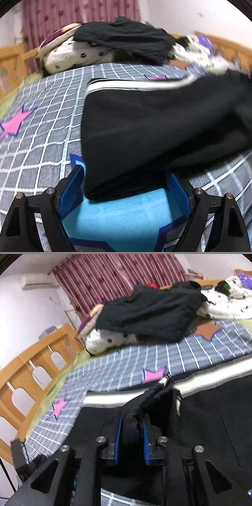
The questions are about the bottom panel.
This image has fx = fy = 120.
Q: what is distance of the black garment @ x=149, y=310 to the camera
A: 44.7 cm.
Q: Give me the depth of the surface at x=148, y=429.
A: 8.8 cm.
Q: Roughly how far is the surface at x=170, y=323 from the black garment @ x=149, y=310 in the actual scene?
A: 11.1 cm.
